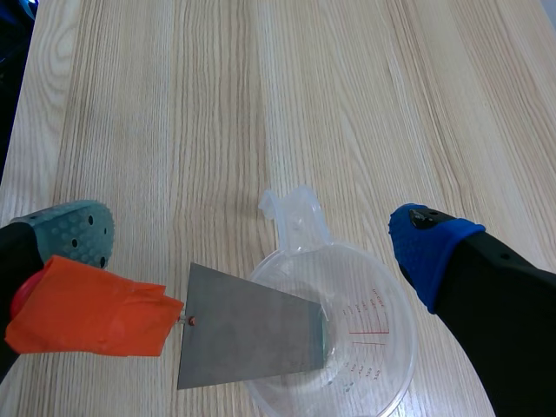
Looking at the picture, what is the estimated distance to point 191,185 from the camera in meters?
0.27

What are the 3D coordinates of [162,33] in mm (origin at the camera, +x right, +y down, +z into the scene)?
(-117, -167, 325)

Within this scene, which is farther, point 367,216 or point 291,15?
point 291,15

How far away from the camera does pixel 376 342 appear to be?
19.0cm

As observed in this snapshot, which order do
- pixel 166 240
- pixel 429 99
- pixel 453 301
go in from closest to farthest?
pixel 453 301, pixel 166 240, pixel 429 99

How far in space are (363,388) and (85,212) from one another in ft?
0.50

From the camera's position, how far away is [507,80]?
38.3 centimetres

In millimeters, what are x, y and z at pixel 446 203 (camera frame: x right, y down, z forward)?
(149, -2, 308)

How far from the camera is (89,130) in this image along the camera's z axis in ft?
0.91

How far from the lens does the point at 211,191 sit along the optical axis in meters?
0.27

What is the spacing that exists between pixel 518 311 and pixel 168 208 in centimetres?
23.9

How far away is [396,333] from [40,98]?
1.055 feet

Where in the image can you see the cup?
(355,347)

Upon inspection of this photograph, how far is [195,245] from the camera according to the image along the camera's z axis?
0.26 metres

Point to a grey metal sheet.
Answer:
(253,334)

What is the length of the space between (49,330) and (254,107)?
27.1cm

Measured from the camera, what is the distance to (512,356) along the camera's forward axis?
2.77 inches

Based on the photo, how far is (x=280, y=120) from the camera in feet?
1.02

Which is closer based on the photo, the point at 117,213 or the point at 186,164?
the point at 117,213
